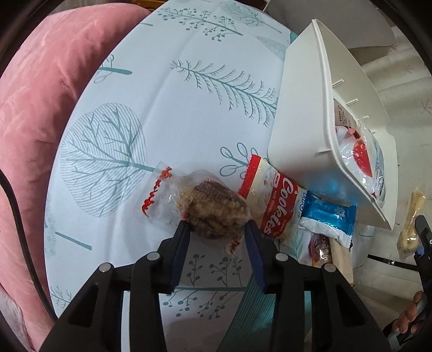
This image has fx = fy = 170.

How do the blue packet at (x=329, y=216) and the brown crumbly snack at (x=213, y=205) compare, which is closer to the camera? Pretty sure it's the brown crumbly snack.
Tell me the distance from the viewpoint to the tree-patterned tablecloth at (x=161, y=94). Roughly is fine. Roughly 5 inches from the viewpoint.
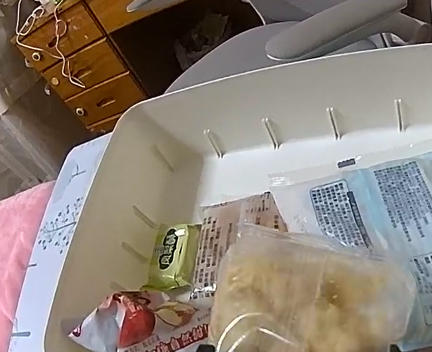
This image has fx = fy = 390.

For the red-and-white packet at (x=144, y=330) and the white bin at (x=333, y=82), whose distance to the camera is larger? The white bin is deeper.
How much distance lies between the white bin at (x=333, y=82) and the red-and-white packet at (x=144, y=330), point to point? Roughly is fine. About 9 inches.
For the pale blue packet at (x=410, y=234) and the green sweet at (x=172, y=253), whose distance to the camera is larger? I think the green sweet.
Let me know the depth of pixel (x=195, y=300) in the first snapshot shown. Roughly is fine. Roughly 5 inches from the viewpoint.
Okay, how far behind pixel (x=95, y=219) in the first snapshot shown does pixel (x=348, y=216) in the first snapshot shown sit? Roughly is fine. It's 1 inch deeper.
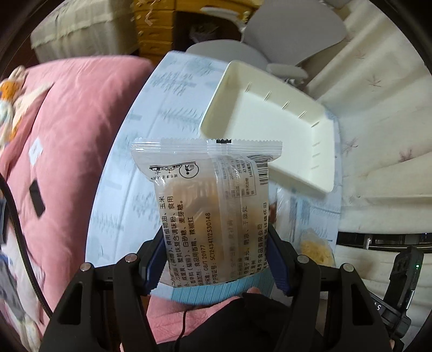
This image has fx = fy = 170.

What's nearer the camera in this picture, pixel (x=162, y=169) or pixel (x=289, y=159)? Looks like pixel (x=162, y=169).
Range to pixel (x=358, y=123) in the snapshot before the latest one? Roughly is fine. I'd estimate 13 inches.
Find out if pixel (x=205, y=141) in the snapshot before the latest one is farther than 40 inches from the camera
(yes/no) no
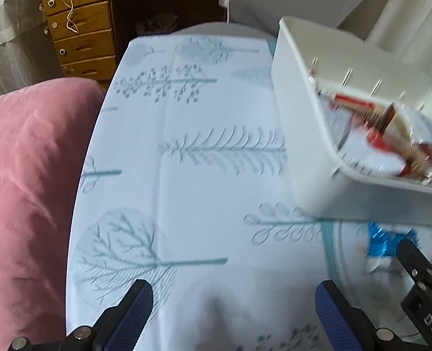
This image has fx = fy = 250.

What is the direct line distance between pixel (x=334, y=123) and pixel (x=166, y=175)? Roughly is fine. 6 inches or so.
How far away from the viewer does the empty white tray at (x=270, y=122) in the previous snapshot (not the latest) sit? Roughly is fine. It's 16 inches away.
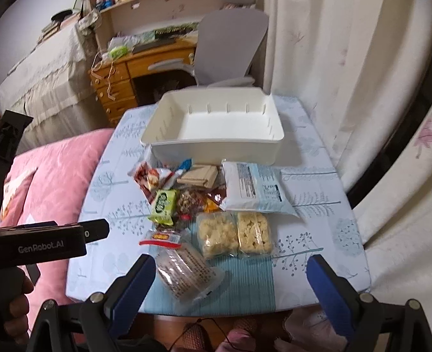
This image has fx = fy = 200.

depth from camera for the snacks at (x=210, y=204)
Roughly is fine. The snacks at (x=210, y=204) sits about 15 inches away.
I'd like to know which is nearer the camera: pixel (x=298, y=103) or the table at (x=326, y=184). The table at (x=326, y=184) is nearer the lens.
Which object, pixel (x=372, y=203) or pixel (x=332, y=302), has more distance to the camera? Probably pixel (x=372, y=203).
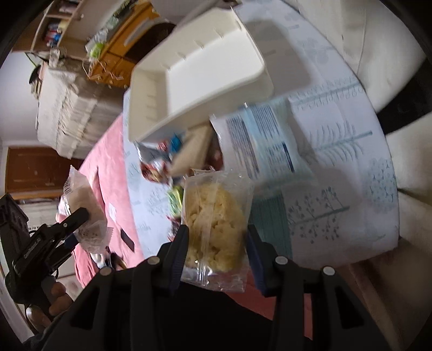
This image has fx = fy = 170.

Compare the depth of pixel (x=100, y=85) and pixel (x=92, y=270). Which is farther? That would be pixel (x=100, y=85).
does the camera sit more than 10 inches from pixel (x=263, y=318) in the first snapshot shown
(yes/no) no
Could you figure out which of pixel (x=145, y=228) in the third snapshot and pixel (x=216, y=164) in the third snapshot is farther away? Pixel (x=145, y=228) in the third snapshot is more distant.
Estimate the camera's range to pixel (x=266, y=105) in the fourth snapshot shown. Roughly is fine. The depth is 11 inches.
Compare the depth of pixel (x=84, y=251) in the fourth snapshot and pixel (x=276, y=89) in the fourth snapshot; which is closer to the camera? pixel (x=84, y=251) in the fourth snapshot
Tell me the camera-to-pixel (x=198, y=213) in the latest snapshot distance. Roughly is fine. 5 inches, roughly.
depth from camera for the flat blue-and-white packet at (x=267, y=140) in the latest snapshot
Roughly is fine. Depth: 9 inches.
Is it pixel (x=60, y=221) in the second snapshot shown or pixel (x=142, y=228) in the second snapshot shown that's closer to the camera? Pixel (x=142, y=228) in the second snapshot shown is closer.
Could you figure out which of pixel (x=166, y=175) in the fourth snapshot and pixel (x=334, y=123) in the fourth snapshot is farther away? Pixel (x=166, y=175) in the fourth snapshot is further.
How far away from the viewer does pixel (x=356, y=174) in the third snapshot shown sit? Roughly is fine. Roughly 14 inches.
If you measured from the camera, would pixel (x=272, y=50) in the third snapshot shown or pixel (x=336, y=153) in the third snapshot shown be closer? Pixel (x=336, y=153) in the third snapshot shown sits closer.
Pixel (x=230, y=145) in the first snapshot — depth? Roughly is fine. 6 inches.
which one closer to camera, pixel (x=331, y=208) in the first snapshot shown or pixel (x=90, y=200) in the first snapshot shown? Pixel (x=90, y=200) in the first snapshot shown is closest.
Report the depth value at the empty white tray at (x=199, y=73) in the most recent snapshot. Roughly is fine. It's about 13 inches away.
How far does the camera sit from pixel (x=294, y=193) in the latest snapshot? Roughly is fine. Looks like 10 inches.
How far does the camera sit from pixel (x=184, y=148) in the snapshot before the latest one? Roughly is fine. That's 16 inches.
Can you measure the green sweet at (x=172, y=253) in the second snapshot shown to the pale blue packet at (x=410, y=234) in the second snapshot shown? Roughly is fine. The distance is about 8 inches.
